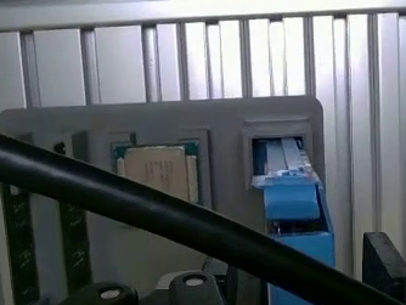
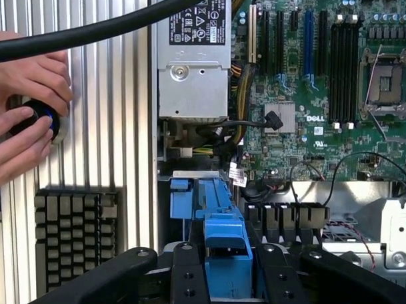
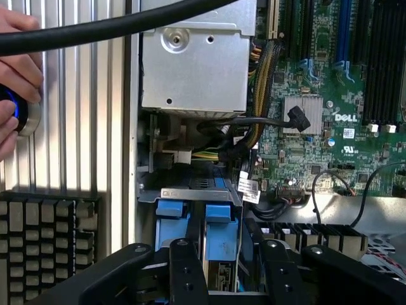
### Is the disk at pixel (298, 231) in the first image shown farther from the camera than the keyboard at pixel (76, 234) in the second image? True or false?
False.

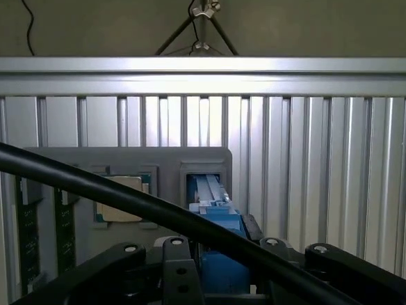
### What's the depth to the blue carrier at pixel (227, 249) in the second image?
Around 11.2cm.

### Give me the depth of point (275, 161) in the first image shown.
Around 20.1cm.

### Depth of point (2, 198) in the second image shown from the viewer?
Around 41.5cm.

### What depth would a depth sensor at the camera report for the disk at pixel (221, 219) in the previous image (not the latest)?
Around 16.0cm.

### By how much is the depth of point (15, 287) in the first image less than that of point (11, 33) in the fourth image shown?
73.8cm.

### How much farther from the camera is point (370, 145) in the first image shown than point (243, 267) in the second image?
18.6cm.

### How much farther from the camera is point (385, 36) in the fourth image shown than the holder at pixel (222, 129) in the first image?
81.2cm.

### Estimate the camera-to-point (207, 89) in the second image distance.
Around 23.8cm.

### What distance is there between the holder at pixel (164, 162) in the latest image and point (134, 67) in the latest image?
Around 9.5cm.

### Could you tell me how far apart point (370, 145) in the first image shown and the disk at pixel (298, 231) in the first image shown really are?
Around 16.7cm.

